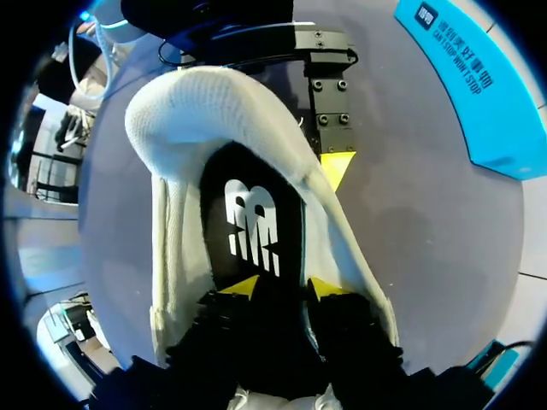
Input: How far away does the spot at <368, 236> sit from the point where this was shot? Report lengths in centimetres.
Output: That's 13.6 centimetres.
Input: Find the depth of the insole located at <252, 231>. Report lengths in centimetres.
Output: About 10.8 centimetres from the camera.
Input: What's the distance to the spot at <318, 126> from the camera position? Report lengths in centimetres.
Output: About 8.8 centimetres.
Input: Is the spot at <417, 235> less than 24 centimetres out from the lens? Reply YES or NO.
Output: YES
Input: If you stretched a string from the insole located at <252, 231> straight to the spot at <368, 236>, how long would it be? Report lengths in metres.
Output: Looks like 0.093 metres.
